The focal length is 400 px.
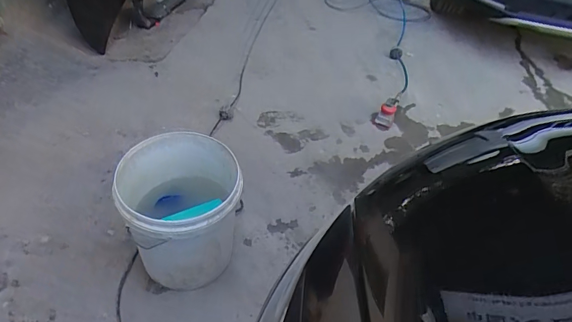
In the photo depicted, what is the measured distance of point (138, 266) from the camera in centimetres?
123.5

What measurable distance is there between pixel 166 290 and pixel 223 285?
173mm

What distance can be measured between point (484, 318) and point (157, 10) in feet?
7.514

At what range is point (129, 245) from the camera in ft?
4.196

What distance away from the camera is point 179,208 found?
119.9cm

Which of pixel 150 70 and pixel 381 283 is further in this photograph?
pixel 150 70

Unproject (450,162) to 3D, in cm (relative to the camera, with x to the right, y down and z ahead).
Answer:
(27.5, 0.2, 67.2)

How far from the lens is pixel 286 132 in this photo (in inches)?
71.56

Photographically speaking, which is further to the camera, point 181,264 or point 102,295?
point 102,295

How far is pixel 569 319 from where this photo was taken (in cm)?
106.7

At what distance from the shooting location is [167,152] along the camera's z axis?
1175 millimetres

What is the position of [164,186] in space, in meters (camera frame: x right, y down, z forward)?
(-0.366, 0.077, 1.210)

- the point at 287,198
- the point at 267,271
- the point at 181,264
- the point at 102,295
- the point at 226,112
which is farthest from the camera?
the point at 226,112

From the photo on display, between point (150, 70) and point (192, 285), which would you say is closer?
point (192, 285)

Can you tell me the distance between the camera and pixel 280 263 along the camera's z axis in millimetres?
1329

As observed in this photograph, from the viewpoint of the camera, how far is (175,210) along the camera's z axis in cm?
120.2

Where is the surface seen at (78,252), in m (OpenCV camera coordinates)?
(-0.649, 0.287, 1.257)

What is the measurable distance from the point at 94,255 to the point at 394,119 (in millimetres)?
1331

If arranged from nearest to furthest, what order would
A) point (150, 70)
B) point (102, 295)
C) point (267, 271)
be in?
point (102, 295)
point (267, 271)
point (150, 70)

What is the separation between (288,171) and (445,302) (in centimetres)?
77.7

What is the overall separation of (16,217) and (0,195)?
0.435 feet

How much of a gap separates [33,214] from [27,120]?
48.4cm

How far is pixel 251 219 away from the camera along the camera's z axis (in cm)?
152.7
